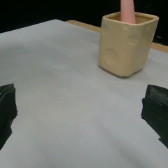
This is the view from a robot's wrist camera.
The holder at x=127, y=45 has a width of 9.8 cm.
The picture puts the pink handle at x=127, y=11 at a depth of 28.1 cm.
